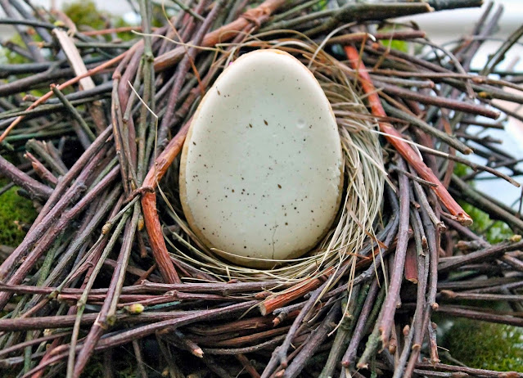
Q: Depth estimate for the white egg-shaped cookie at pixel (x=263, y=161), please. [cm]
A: 27.5 cm
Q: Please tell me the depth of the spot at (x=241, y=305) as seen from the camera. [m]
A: 0.251 m
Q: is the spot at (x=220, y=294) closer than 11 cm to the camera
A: No
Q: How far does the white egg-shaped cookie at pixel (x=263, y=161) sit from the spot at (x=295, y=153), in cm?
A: 1.2 cm
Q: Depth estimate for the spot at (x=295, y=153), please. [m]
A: 0.276 m
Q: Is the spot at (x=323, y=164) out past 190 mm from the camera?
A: Yes
